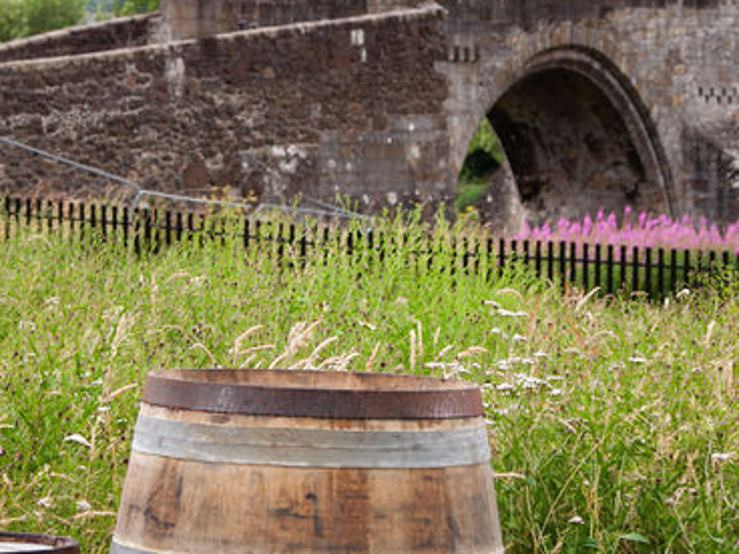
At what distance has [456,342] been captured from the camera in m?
7.56

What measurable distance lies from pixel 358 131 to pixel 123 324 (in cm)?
1508

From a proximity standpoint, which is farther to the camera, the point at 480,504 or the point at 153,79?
the point at 153,79

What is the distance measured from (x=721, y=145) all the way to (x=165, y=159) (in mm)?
10986

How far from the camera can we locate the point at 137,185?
19.7 meters

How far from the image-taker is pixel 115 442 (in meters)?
5.90

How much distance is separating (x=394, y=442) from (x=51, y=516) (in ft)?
4.97

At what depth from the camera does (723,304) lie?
35.8 ft

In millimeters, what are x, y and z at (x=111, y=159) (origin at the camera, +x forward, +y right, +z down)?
(19695, -2726, -1241)

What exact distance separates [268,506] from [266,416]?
0.20 metres

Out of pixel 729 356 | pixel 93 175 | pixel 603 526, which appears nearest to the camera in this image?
pixel 603 526

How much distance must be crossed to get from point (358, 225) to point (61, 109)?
28.3ft

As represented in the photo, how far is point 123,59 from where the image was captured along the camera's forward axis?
1969 cm

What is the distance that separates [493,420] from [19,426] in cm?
153

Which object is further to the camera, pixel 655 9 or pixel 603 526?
pixel 655 9

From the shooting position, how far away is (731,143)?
2834 centimetres

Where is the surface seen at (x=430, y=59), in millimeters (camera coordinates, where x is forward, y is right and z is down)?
(22578, 738, -2633)

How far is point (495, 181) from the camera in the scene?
47.3 metres

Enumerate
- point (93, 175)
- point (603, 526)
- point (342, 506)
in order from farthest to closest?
point (93, 175) → point (603, 526) → point (342, 506)

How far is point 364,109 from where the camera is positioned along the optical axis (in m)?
21.8

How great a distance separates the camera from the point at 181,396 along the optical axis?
166 inches

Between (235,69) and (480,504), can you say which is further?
(235,69)

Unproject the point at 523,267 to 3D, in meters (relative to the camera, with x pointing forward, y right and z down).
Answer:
(10.65, 0.87, -0.05)
